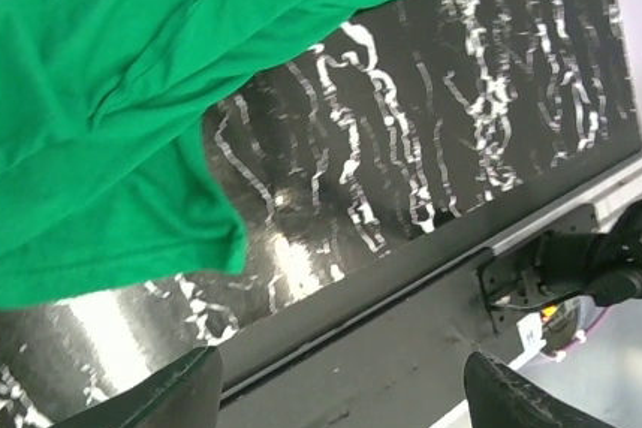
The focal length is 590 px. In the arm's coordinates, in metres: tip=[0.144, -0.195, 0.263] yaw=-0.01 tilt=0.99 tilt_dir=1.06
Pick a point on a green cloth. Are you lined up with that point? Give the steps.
Green cloth: at (47, 77)
Where the gripper would land if lowered vertically: (97, 299)
Error right in the picture ≈ -0.035 m
Error up in the picture ≈ 0.118 m
Picture right, in the arm's axes = (cos(yaw), sin(yaw)) = (cos(-0.01), sin(-0.01)) = (1.000, -0.010)
Picture up, in the arm's axes = (-sin(yaw), cos(yaw)) = (0.010, 1.000)
Move = error right × picture right + error up × picture up = -0.035 × (1.000, -0.010) + 0.118 × (0.010, 1.000) = (-0.034, 0.118) m
Goal = tip + move = (0.144, -0.195) + (-0.034, 0.118) = (0.110, -0.077) m
Distance to move = √((-0.034)² + 0.118²) = 0.123 m
Lined up (within 0.02 m)? 0.123 ≥ 0.02, so no
